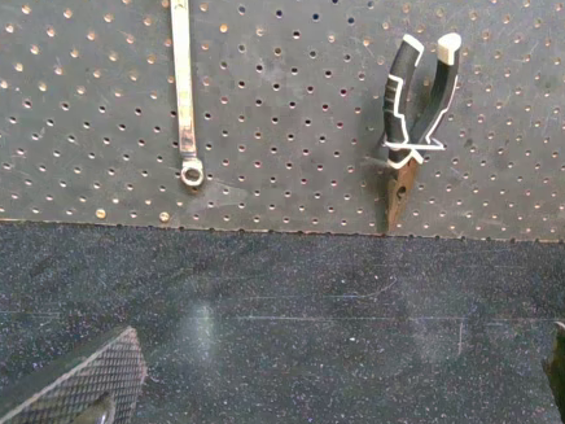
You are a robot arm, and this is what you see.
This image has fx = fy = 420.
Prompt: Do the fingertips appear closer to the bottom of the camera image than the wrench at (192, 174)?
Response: yes

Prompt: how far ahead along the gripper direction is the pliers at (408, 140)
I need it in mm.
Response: 244 millimeters

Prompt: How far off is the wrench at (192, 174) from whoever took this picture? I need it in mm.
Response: 354 millimeters

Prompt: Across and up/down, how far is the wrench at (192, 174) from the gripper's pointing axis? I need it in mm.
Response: left: 136 millimeters / down: 68 millimeters

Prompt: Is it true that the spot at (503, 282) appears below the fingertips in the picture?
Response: no

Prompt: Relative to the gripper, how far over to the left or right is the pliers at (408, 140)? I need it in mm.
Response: right: 42 millimeters

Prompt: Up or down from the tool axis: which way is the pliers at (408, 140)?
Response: down

